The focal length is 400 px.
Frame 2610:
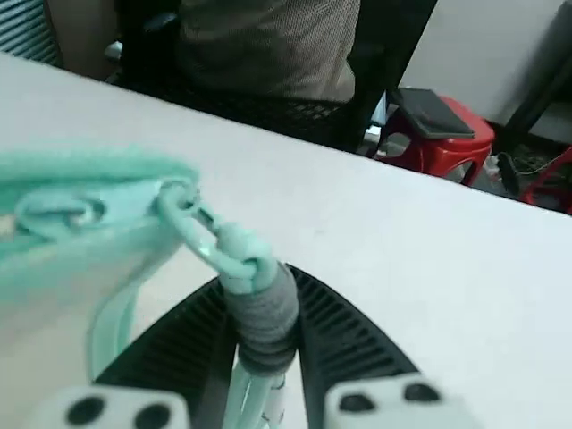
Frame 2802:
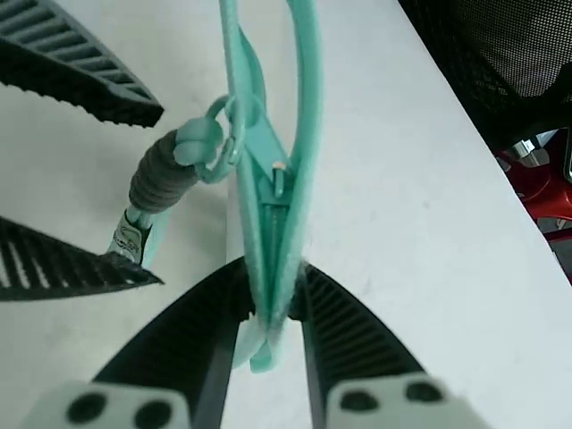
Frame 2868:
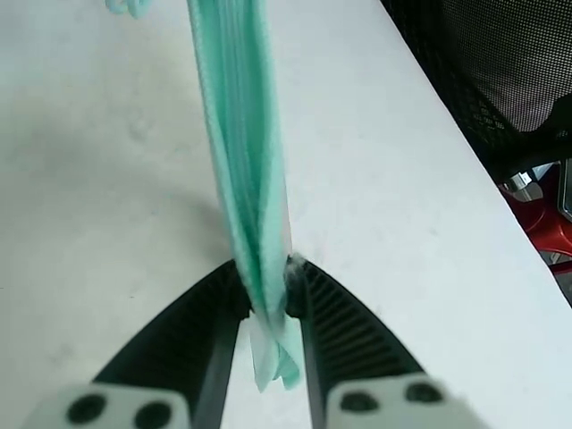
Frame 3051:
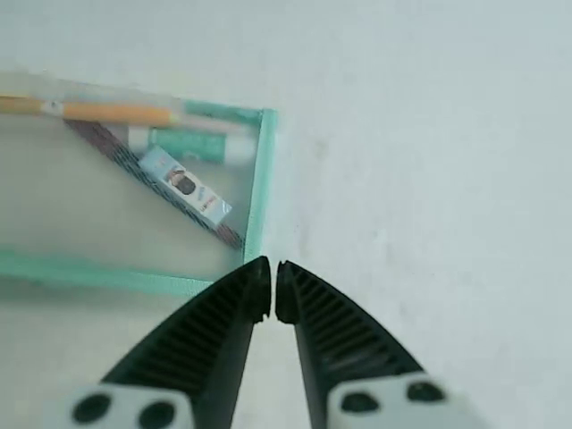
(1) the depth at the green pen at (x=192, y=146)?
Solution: 27.3 centimetres
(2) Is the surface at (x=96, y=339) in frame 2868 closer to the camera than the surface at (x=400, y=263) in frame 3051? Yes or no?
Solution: yes
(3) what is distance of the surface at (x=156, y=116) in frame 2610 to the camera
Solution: 41.3 centimetres
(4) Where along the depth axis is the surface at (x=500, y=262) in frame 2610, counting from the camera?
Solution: 39.4 centimetres
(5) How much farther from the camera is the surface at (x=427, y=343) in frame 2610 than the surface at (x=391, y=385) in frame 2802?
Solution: 23.1 centimetres
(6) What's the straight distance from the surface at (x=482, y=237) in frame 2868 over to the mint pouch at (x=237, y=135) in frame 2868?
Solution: 32.1 centimetres
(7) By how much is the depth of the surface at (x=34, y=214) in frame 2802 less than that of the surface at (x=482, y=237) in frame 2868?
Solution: 12.5 centimetres
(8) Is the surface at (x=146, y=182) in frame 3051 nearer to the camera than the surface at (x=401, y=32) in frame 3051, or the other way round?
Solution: the surface at (x=146, y=182) in frame 3051
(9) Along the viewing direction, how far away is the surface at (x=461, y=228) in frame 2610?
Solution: 41.4 centimetres
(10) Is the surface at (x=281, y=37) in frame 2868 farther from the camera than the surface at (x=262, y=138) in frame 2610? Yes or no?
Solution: no
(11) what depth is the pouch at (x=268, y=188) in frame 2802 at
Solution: 12.6 centimetres
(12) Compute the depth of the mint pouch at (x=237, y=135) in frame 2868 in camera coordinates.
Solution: 12.3 centimetres
